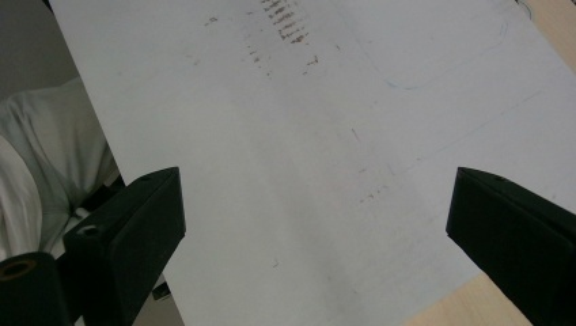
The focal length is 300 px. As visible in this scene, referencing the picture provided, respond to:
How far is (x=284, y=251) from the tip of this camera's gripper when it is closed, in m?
0.194

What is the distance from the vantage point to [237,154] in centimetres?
31.1

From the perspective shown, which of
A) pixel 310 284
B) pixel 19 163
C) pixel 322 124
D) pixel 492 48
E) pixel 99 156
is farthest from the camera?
pixel 99 156

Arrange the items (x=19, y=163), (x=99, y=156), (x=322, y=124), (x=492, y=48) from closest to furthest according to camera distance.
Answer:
(x=322, y=124) → (x=492, y=48) → (x=19, y=163) → (x=99, y=156)

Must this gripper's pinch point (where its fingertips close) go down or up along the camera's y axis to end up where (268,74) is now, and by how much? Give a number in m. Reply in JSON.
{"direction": "up", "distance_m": 0.106}

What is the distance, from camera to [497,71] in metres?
0.337

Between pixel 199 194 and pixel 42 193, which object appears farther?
pixel 42 193

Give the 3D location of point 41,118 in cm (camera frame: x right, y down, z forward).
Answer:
(-37.3, -6.6, 44.4)

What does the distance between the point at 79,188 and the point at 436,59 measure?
21.91 inches

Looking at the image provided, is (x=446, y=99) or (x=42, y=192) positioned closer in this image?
(x=446, y=99)

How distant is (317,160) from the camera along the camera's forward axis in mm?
310

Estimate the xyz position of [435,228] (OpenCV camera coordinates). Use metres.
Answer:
(0.148, 0.066, 0.294)

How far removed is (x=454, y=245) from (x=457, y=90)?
170mm

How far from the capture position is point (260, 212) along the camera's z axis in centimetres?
29.7

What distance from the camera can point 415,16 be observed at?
35.3 cm

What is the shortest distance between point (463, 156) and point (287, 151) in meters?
0.188

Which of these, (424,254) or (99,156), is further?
(99,156)

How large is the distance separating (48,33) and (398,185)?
134.9 centimetres

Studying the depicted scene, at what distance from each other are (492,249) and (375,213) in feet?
0.734

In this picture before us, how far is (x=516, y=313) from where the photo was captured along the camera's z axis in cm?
27.7

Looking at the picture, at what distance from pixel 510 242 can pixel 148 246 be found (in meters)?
0.090

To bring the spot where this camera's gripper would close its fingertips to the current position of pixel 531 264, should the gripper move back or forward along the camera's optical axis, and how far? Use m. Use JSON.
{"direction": "back", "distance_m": 0.046}

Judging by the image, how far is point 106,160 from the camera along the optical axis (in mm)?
494

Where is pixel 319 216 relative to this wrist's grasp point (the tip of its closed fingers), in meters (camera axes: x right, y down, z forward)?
(0.024, 0.048, 0.184)

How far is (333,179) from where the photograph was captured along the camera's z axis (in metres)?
0.305

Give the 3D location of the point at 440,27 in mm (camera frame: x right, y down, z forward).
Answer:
(183, -161, 350)

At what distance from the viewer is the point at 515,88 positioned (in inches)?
13.07
